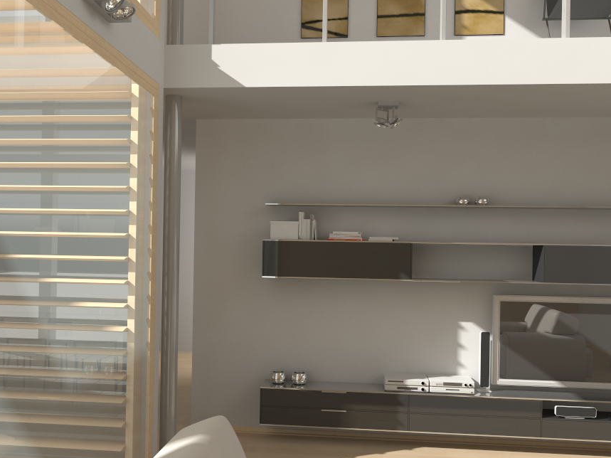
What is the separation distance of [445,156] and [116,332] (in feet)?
10.2

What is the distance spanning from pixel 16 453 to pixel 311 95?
305 centimetres

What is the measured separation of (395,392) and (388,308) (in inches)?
27.9

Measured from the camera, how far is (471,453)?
16.3ft

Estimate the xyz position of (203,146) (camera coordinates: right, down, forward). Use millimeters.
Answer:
(-893, -721, 5486)

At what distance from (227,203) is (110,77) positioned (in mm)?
2131

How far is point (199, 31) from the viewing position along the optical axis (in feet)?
18.1

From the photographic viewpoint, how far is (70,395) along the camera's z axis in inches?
118

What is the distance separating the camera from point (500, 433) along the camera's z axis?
4.93 m

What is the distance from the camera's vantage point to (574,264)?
492cm

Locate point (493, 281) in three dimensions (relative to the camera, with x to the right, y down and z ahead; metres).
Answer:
(1.48, 0.41, 4.98)

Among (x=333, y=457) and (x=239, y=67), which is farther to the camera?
(x=333, y=457)

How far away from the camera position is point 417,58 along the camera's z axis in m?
4.26

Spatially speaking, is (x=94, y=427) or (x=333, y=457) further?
(x=333, y=457)

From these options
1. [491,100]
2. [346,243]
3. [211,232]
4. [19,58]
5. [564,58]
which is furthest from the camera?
[211,232]

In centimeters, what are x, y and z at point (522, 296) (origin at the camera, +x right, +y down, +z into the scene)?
(175, 55, 515)

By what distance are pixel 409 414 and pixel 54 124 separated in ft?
11.5

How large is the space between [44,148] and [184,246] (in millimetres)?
6686

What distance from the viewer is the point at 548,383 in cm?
512

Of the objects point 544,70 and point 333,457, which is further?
point 333,457

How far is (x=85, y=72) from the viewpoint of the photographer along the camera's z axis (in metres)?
3.13

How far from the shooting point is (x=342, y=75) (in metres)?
4.30

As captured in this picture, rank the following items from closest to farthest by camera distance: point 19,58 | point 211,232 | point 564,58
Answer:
point 19,58
point 564,58
point 211,232
